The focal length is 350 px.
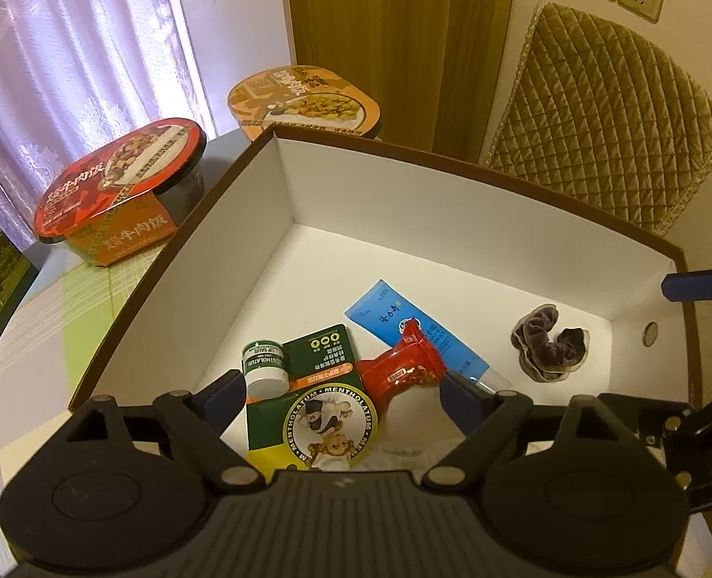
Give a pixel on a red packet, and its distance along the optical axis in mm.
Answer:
[402, 367], 236 mm

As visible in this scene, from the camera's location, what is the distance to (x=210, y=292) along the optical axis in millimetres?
245

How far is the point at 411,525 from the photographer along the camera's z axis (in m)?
0.047

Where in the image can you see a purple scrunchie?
(549, 343)

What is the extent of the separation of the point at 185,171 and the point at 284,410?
8.82 inches

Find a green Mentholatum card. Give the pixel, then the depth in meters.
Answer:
[322, 367], 0.258 meters

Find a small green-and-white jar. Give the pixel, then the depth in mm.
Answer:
[263,362], 237 mm

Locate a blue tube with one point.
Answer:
(437, 333)

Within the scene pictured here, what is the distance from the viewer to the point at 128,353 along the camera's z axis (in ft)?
0.575

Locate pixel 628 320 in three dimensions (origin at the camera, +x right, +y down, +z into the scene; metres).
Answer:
(0.241, 0.028, 0.243)

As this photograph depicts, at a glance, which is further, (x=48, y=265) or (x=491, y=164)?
(x=491, y=164)

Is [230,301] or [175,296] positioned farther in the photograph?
[230,301]

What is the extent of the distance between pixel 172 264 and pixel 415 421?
0.195m

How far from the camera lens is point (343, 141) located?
24.1 centimetres

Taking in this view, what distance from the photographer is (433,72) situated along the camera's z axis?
56.5 centimetres

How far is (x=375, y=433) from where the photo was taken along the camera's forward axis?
21.9 cm

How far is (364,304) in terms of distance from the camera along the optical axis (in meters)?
0.297

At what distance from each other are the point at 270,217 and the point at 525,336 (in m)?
0.234

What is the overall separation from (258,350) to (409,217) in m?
0.157

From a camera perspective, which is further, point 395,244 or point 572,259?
point 395,244

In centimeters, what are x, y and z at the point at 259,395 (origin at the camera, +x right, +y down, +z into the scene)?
(-6.9, 7.8, 24.2)

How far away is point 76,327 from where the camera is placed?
28.5 centimetres
